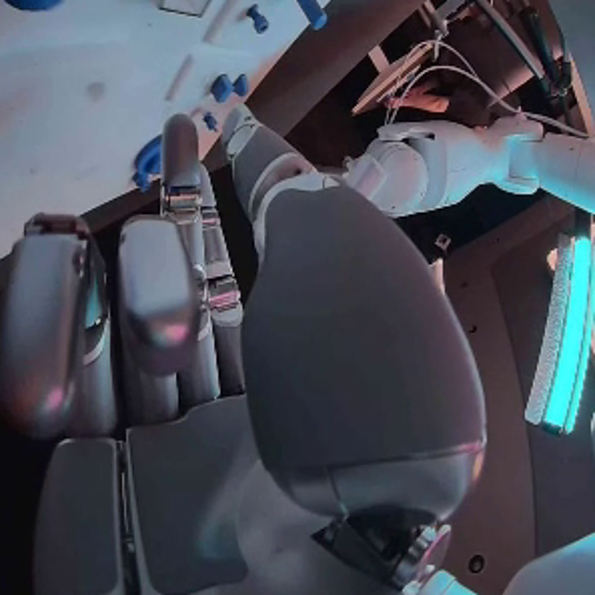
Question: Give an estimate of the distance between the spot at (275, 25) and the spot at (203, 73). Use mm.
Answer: about 89 millimeters

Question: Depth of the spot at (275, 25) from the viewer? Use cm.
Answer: about 22.0 centimeters

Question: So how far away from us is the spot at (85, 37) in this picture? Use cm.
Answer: about 9.2 centimeters

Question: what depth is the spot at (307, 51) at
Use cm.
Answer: about 34.8 centimeters

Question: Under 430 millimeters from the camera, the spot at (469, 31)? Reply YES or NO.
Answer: NO

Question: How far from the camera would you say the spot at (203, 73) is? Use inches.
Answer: about 8.4 inches

